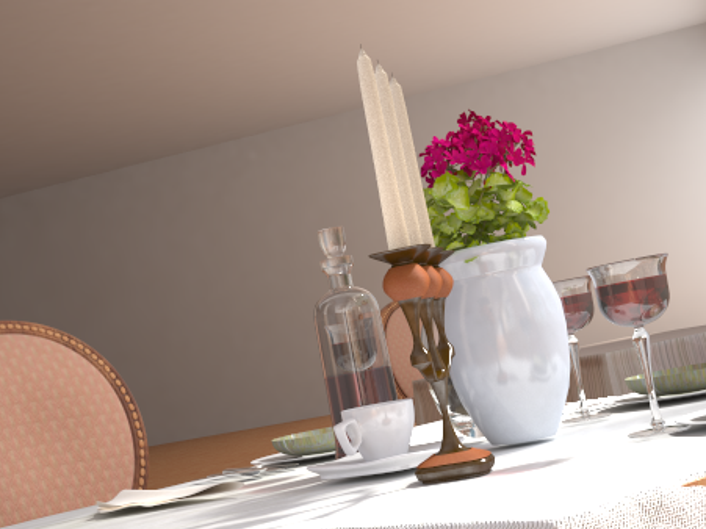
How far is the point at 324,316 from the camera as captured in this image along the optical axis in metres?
1.28

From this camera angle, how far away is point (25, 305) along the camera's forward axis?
66.0 ft

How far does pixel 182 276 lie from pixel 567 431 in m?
18.5

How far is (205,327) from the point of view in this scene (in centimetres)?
1951

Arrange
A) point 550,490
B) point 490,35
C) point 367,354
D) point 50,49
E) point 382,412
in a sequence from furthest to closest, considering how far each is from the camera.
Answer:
point 490,35
point 50,49
point 367,354
point 382,412
point 550,490

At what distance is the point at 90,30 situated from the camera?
12.2m

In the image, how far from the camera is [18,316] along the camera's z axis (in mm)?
20139

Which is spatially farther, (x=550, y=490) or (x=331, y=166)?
(x=331, y=166)

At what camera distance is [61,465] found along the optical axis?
194 cm

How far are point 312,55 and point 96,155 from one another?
14.6ft

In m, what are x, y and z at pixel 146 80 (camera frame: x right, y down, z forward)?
(-2.18, -1.94, 14.64)

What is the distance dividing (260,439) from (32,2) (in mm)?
6562

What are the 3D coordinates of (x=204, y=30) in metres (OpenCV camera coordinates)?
(-1.40, -2.18, 13.10)

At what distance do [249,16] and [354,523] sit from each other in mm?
12347

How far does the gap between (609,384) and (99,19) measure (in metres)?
9.45

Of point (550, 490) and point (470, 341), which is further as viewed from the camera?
point (470, 341)

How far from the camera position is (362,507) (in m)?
0.97

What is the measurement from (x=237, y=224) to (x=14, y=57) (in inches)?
283

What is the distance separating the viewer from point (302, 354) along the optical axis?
1920 cm

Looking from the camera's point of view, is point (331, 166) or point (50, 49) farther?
point (331, 166)

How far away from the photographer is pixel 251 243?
63.6 ft

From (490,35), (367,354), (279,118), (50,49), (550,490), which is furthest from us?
(279,118)

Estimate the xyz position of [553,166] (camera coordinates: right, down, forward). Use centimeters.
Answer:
(256, -125, 1852)
